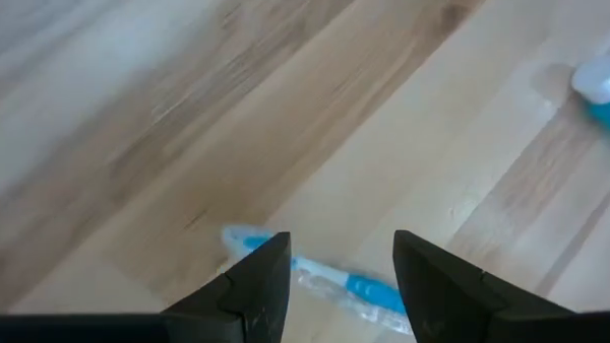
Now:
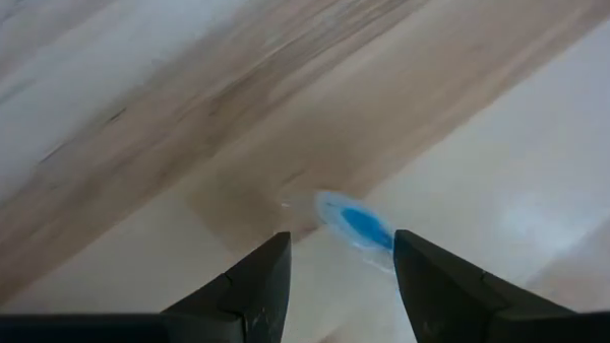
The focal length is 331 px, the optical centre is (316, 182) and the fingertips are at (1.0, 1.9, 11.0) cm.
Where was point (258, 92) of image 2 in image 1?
[151, 153]
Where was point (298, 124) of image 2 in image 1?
[194, 171]
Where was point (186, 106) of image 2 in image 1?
[89, 172]
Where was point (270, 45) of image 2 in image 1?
[158, 110]
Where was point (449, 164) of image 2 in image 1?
[335, 184]
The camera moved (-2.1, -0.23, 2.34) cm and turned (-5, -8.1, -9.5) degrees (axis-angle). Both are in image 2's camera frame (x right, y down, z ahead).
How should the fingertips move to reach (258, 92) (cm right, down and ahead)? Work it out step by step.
Match in image 1: (151, 153)
Lens distortion: small
Corrected for the turn = (151, 153) rotated by (5, 8.1, 9.5) degrees = (213, 104)
Parallax in x = 213 - 258 = -45 px
Pixels from centre = 213 - 316 = -103 px
Depth = (focal length * move right - pixels from centre * move ahead) / parallax = (331 * (-2.1) - (-103) * 2.34) / (-45) = (-695.1 - (-241.02)) / (-45) = -454.08 / (-45) = 10.1 cm
Right of the camera = (x - centre x) * depth / focal length = (258 - 316) * 10.1 / 331 = -1.8 cm
Down from the camera = (y - centre y) * depth / focal length = (92 - 182) * 10.1 / 331 = -2.7 cm
Offset = (right, down, depth) - fingertips = (-1.8, -2.7, 10.1) - (1.0, 1.9, 11.0) = (-2.8, -4.6, -0.9) cm
Between the fingers? no
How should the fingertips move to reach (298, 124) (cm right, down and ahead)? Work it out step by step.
Match in image 1: (194, 171)
Lens distortion: small
Corrected for the turn = (194, 171) rotated by (5, 8.1, 9.5) degrees = (249, 127)
Parallax in x = 249 - 298 = -49 px
Pixels from centre = 249 - 316 = -67 px
Depth = (focal length * move right - pixels from centre * move ahead) / parallax = (331 * (-2.1) - (-67) * 2.34) / (-49) = (-695.1 - (-156.78)) / (-49) = -538.32 / (-49) = 11.0 cm
Right of the camera = (x - centre x) * depth / focal length = (298 - 316) * 11.0 / 331 = -0.6 cm
Down from the camera = (y - centre y) * depth / focal length = (124 - 182) * 11.0 / 331 = -1.9 cm
Offset = (right, down, depth) - fingertips = (-0.6, -1.9, 11.0) - (1.0, 1.9, 11.0) = (-1.6, -3.8, 0.0) cm
Between the fingers? no
